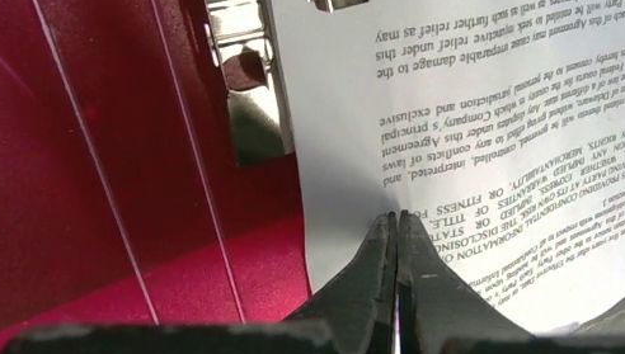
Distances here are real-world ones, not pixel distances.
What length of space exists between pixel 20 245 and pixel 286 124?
0.186 feet

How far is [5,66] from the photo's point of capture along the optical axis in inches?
4.12

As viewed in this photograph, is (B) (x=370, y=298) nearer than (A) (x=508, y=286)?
Yes

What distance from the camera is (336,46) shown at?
12.2 centimetres

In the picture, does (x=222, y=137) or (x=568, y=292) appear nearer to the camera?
(x=222, y=137)

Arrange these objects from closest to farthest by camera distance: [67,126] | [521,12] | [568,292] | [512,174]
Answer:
1. [67,126]
2. [521,12]
3. [512,174]
4. [568,292]

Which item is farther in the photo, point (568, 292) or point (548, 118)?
point (568, 292)

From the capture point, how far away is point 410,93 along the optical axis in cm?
13.5

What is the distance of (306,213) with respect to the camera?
13.9 centimetres

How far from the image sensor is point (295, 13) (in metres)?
0.114

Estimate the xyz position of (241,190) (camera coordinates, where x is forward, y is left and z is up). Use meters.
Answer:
(0.131, 0.016, -0.003)

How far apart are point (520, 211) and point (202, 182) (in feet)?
0.327

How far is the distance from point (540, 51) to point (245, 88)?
0.086 metres

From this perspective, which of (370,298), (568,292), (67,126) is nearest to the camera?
(370,298)

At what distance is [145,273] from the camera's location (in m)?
0.130

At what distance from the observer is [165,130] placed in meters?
0.119

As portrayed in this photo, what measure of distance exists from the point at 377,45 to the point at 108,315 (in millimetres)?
85

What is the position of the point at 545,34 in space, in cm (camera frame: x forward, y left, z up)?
(14.7, -6.6, 4.1)

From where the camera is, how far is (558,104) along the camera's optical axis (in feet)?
0.521

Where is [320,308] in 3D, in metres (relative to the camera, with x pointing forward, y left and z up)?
(0.088, -0.002, -0.021)

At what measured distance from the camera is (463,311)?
0.081 m
